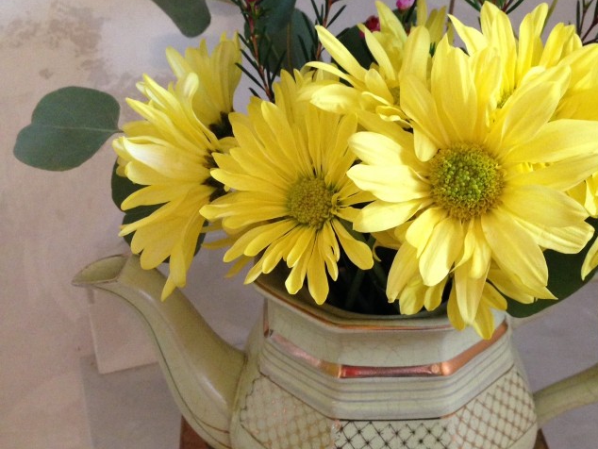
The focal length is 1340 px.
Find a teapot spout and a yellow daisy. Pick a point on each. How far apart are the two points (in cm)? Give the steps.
Teapot spout: at (176, 345), depth ≈ 58.0 cm
Yellow daisy: at (476, 181), depth ≈ 46.2 cm
Offset across the image ≈ 13.7 cm
Depth offset = 58.0 − 46.2 = 11.8 cm
Distance = √(offset across the image² + depth offset²) = √(13.7² + 11.8²) = 18.1 cm
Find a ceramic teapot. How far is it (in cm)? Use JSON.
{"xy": [367, 410], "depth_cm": 54.9}
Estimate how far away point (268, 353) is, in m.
0.569
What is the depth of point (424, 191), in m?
0.471
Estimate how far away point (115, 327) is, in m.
0.730
